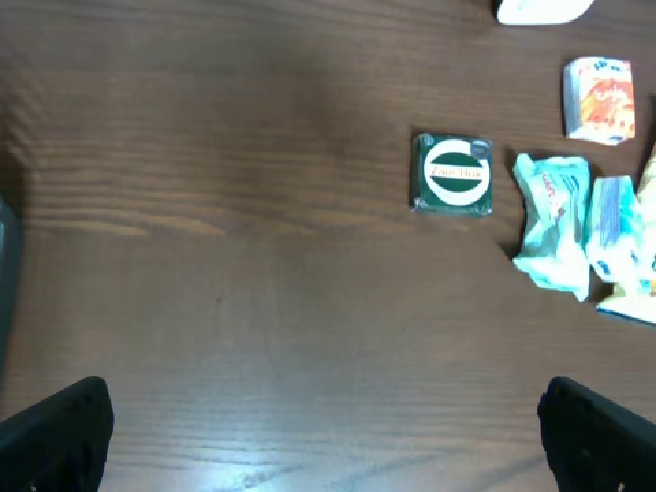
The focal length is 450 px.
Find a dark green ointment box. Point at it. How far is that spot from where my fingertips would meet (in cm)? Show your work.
Where the fingertips would meet: at (317, 404), depth ~ 9.5 cm
Dark green ointment box: at (450, 156), depth ~ 37.0 cm
Ahead = object depth - fingertip depth = 37.0 - 9.5 = 27.5 cm
Right of the fingertips ~ 10.8 cm
Down from the fingertips ~ -10.9 cm
Distance = sqrt(ahead**2 + right**2 + down**2) = sqrt(27.5**2 + 10.8**2 + (-10.9)**2) = 31.5 cm
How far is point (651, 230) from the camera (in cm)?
37.5
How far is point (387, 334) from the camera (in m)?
0.367
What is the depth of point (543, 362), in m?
0.375
